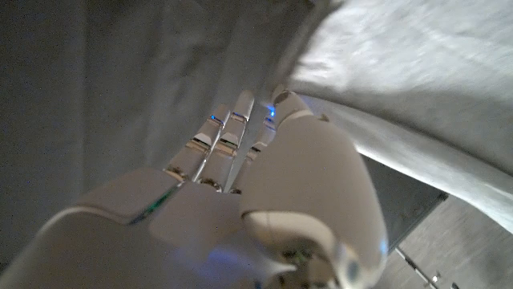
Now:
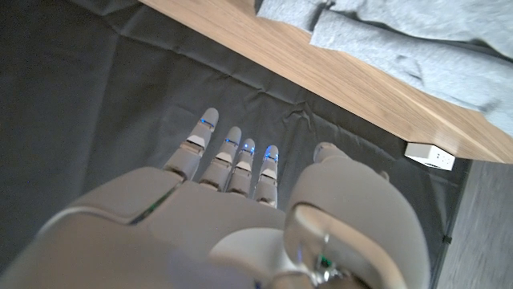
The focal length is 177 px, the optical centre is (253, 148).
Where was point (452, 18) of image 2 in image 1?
out of view
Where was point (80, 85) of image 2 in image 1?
out of view
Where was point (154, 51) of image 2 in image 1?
out of view
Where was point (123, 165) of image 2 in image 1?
[121, 62]
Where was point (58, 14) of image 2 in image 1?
out of view
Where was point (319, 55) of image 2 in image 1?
out of view
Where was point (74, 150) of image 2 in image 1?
[63, 32]
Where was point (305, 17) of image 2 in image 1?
out of view
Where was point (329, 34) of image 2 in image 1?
out of view
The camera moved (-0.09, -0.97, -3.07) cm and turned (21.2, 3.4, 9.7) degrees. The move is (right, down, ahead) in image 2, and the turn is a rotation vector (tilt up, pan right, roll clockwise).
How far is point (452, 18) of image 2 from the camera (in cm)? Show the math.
Match in image 1: out of view, so can't triangulate
Depth ≈ 15.7 cm
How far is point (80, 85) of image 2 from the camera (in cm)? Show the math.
Match in image 1: out of view, so can't triangulate
Depth ≈ 29.6 cm
